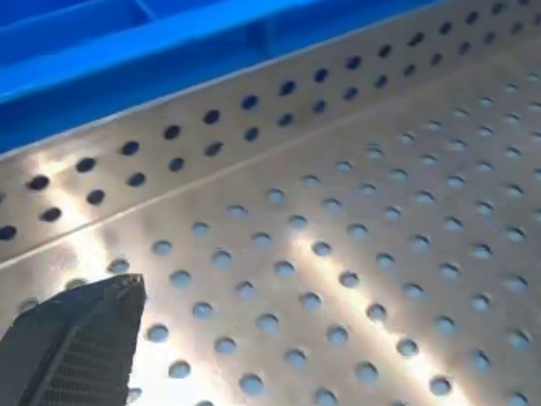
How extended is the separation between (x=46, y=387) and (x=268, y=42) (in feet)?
0.67

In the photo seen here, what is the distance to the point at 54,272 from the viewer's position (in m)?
0.23

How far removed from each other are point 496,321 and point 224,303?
0.314ft

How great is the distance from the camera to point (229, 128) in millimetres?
259

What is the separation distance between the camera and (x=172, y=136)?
0.24m

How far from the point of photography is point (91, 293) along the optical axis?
0.289ft

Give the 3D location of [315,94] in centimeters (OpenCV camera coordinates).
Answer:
(1.9, -4.7, 27.6)

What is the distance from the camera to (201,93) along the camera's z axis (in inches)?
9.47

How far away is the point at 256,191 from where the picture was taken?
26.3 cm

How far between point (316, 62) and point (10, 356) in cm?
21.2

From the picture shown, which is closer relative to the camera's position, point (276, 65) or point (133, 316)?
point (133, 316)

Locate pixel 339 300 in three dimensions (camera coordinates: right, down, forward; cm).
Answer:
(2.5, 3.5, 22.6)

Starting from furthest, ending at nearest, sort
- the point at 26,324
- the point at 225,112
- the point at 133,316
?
the point at 225,112 → the point at 133,316 → the point at 26,324

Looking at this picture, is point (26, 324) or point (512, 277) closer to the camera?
point (26, 324)

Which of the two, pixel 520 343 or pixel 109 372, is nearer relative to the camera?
pixel 109 372

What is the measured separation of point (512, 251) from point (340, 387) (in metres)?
0.09

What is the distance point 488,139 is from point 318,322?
12.6 cm

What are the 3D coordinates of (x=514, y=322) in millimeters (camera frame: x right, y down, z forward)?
(85, 42, 219)

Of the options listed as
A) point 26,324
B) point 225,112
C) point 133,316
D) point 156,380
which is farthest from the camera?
point 225,112

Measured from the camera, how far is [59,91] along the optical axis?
0.22 meters

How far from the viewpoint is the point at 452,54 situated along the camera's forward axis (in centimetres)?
30.9

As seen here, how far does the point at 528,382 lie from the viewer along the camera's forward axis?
20.3cm

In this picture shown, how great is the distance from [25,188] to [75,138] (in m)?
0.03
